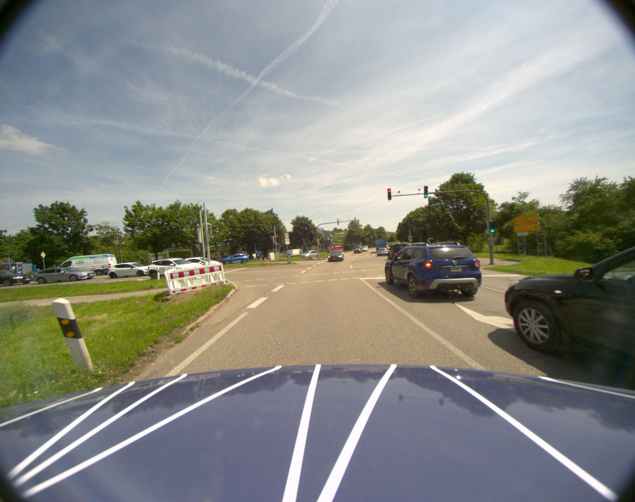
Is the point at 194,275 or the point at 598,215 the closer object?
the point at 194,275

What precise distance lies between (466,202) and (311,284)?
3843cm

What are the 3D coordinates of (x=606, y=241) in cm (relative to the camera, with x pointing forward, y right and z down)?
(1471, 1900, -82)

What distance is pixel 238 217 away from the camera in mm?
47288

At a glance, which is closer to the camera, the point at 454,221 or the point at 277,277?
the point at 277,277

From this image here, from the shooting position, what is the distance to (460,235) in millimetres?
37141

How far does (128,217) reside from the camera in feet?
126

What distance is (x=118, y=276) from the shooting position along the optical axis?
22035 millimetres

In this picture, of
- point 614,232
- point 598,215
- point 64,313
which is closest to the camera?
point 64,313

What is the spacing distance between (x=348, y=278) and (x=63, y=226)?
4457cm

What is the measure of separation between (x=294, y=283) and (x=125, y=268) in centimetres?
2081

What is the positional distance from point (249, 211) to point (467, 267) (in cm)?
4756

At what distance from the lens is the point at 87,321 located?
7.78 meters

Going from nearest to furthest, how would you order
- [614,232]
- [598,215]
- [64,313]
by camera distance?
1. [64,313]
2. [614,232]
3. [598,215]

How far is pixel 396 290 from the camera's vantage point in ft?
28.3

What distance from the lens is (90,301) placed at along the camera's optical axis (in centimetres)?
1230

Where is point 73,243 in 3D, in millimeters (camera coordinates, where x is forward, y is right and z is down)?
(35801, -39392, -1680)

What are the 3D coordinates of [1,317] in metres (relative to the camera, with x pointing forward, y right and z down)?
(8.01, -11.40, 2.29)

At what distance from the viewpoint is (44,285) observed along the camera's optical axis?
21455 mm

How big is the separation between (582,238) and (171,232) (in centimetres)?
5121

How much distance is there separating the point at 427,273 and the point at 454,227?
3896 centimetres

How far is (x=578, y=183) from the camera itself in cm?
1981

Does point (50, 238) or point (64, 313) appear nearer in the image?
point (64, 313)
